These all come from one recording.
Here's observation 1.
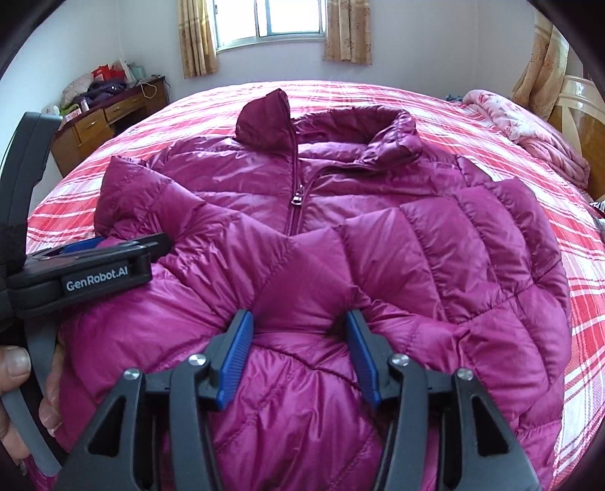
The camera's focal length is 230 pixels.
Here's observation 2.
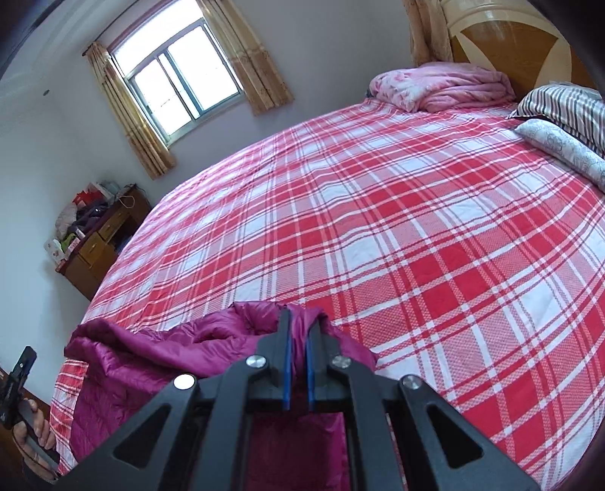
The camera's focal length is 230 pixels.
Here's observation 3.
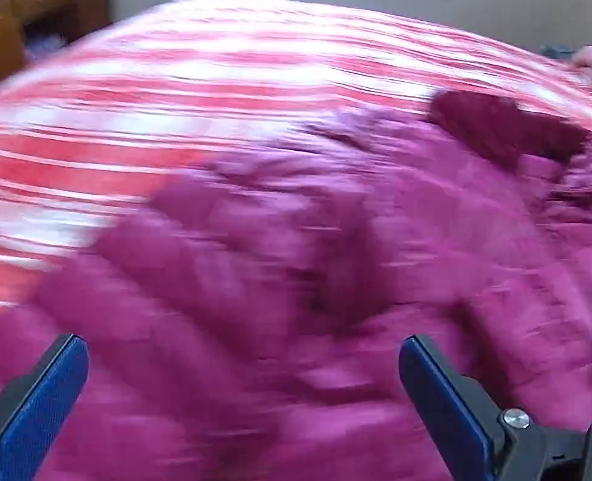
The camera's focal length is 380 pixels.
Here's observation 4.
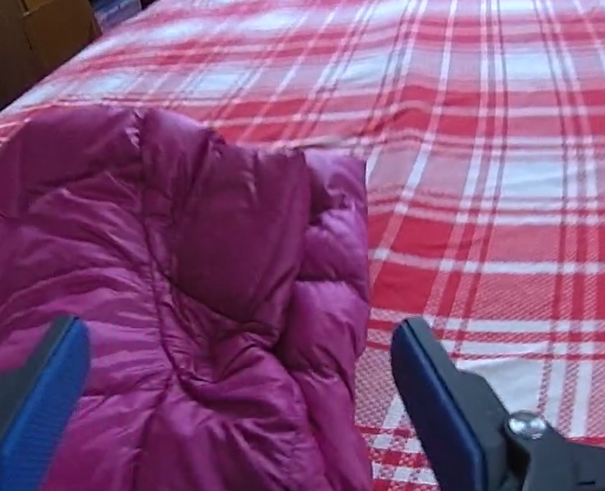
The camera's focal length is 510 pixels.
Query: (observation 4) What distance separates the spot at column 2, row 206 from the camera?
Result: 24.3 cm
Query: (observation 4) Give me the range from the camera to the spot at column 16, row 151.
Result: 25.3 cm
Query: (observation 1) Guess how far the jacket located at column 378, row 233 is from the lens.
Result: 13.5 cm
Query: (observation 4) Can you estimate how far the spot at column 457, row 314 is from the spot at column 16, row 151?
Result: 26.2 cm
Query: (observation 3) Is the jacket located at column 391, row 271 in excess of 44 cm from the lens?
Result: Nope
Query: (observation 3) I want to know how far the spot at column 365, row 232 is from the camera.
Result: 19.9 cm
